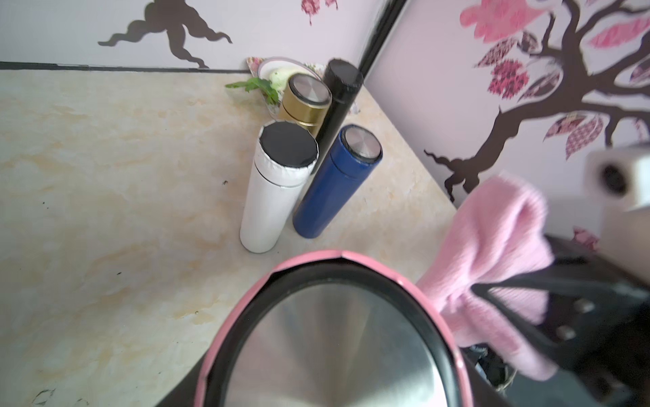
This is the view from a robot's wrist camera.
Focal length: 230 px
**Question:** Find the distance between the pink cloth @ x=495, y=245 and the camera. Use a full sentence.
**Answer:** The pink cloth @ x=495, y=245 is at a depth of 14.0 cm.

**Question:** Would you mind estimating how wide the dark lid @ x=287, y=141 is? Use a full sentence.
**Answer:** Edge to edge, the dark lid @ x=287, y=141 spans 5.9 cm.

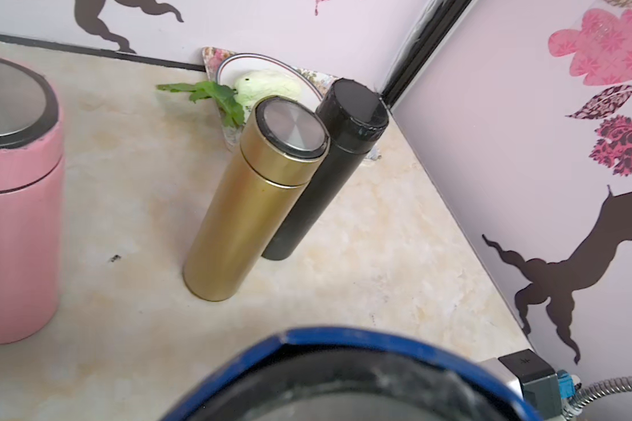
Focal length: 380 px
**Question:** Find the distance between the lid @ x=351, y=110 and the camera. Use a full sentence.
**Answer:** The lid @ x=351, y=110 is at a depth of 33.8 cm.

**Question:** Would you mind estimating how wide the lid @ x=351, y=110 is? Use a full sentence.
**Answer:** Edge to edge, the lid @ x=351, y=110 spans 5.9 cm.

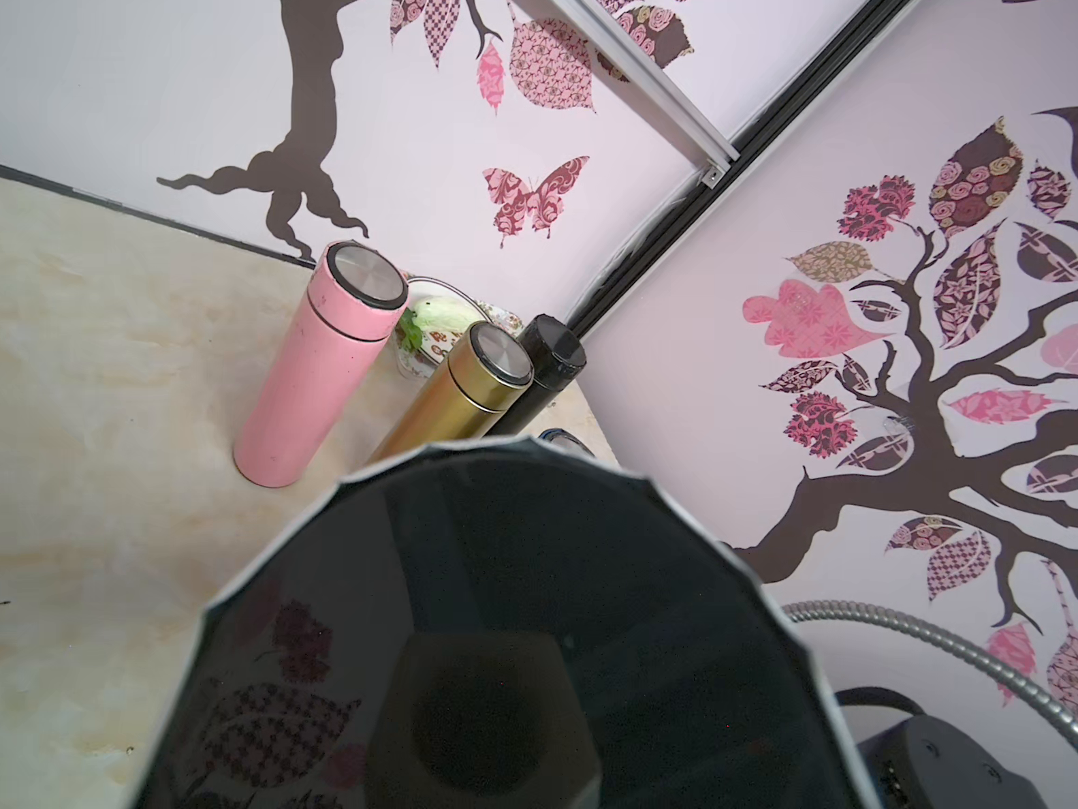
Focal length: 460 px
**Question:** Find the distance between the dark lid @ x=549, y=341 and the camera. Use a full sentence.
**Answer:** The dark lid @ x=549, y=341 is at a depth of 40.1 cm.

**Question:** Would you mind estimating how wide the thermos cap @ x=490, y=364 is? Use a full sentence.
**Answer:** Edge to edge, the thermos cap @ x=490, y=364 spans 5.6 cm.

